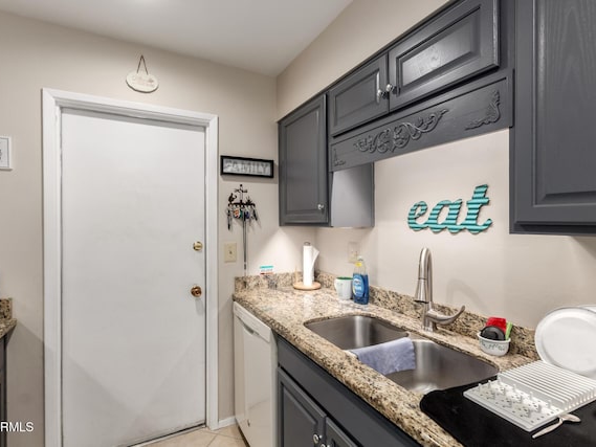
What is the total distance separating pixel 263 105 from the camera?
2269 millimetres

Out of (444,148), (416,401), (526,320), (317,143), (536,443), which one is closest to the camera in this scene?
(536,443)

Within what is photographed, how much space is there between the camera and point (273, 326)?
1.52 m

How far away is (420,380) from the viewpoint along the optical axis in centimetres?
130

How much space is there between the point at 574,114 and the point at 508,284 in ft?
2.23

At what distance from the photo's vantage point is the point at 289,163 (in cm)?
211

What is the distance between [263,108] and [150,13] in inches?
33.9

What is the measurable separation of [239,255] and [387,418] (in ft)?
4.88

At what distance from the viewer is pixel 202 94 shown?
2069mm

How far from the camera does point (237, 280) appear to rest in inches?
84.8

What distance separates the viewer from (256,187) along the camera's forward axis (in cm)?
221

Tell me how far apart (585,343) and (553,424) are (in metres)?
0.33

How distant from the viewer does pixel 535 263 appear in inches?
44.1

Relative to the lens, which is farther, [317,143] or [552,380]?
[317,143]

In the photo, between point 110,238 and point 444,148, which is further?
point 110,238

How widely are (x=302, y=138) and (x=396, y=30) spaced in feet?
2.68

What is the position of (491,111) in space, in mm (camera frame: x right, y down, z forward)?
(555, -321, 926)

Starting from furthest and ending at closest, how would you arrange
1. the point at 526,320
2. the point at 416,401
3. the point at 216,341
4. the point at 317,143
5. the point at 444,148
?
1. the point at 216,341
2. the point at 317,143
3. the point at 444,148
4. the point at 526,320
5. the point at 416,401

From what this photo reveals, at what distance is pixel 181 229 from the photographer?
80.4 inches

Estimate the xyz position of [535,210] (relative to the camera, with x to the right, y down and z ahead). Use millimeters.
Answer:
(600, -32, 816)

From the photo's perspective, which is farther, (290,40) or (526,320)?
(290,40)

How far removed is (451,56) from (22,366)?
2.39m

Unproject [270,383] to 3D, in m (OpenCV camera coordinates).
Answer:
(-0.13, 0.78, 1.56)
